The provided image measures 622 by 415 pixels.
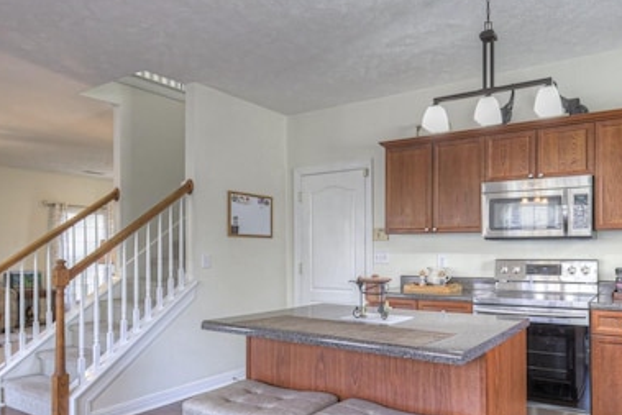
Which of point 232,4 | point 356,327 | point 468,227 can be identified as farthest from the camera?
point 468,227

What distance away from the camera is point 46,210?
9.12m

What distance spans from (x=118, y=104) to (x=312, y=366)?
3.87m

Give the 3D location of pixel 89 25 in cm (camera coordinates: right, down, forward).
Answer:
(-139, -116, 340)

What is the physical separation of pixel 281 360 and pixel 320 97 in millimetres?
3061

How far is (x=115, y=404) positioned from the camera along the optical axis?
143 inches

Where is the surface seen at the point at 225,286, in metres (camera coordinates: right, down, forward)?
(-0.78, 0.75, 4.54)

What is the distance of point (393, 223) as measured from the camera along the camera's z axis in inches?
162

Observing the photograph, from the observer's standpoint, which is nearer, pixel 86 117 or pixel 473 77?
pixel 473 77

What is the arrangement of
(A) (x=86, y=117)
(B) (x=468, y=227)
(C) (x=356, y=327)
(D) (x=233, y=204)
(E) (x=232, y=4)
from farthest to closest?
(A) (x=86, y=117)
(D) (x=233, y=204)
(B) (x=468, y=227)
(E) (x=232, y=4)
(C) (x=356, y=327)

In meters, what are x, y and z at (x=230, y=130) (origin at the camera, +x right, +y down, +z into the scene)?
(-0.74, -0.72, 4.77)

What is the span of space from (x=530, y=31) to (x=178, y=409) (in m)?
3.85

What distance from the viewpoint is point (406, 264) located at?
4.33 m

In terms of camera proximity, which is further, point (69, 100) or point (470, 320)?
point (69, 100)

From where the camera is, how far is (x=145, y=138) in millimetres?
5184

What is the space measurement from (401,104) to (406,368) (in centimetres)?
317

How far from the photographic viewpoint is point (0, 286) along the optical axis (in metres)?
7.73

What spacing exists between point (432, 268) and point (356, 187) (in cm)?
114

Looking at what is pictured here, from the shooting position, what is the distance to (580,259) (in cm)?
329

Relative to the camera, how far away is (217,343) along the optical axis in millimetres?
4460

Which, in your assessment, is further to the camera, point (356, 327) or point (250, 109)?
point (250, 109)

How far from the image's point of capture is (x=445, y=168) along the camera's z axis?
381 centimetres

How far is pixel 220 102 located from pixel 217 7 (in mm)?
1637
